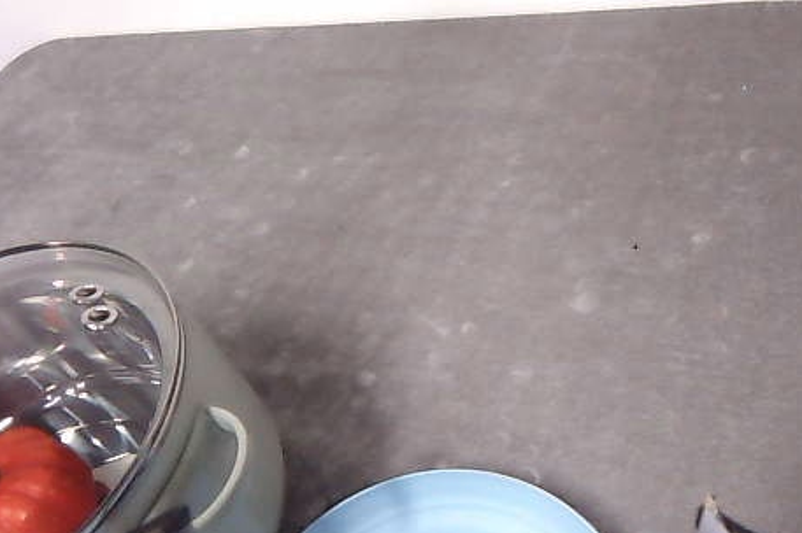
Q: The handle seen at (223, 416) is fixed in place; which horizontal direction should the pumpkin be shifted to reach it?
A: right
Q: Picture the gripper moving 50 cm forward the way it points: would its fingertips end up past the pumpkin? Reply YES or NO.
A: YES
Q: Ignoring horizontal offset, is the pumpkin down or up from the handle in the frame?
A: down
